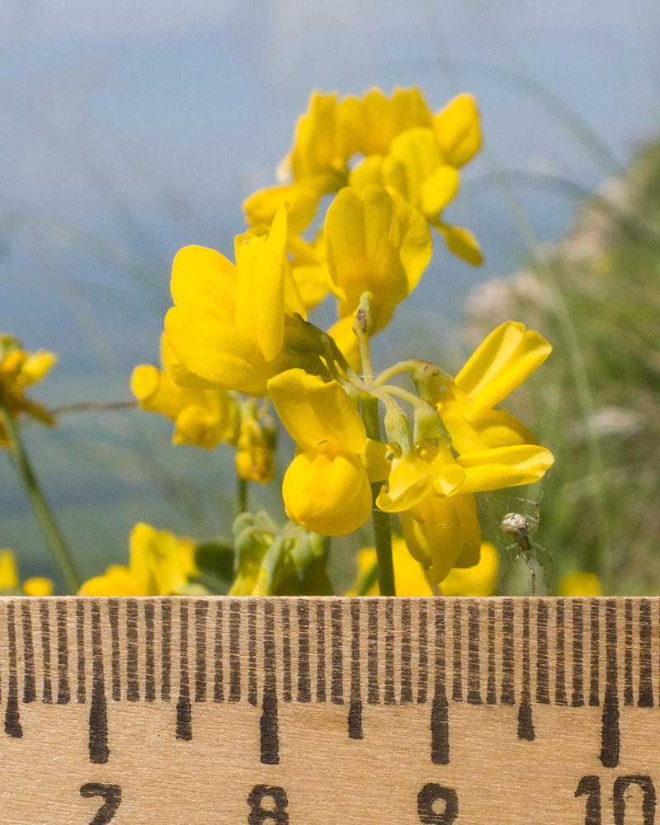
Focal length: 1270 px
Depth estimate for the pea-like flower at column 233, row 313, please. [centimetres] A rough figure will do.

7 centimetres

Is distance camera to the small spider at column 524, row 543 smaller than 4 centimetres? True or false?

False

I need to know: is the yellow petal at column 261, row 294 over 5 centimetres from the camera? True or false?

True

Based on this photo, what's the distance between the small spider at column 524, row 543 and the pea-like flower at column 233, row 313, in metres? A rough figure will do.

0.02 metres

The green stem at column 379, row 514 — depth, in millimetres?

74 millimetres

